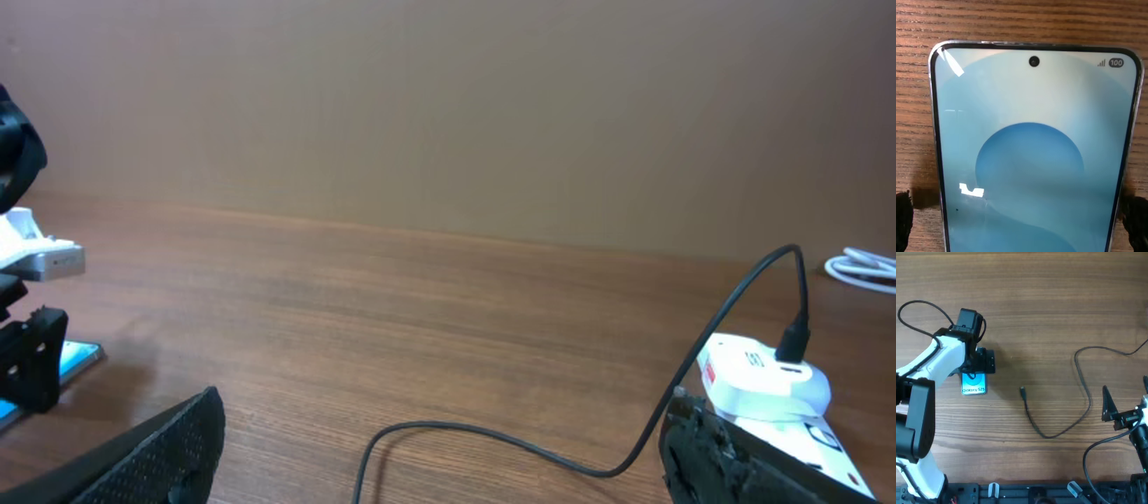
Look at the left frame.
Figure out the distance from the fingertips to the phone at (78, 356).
0.431 m
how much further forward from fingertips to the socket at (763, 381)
0.163 m
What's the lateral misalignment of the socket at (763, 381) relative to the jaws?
right by 0.209 m
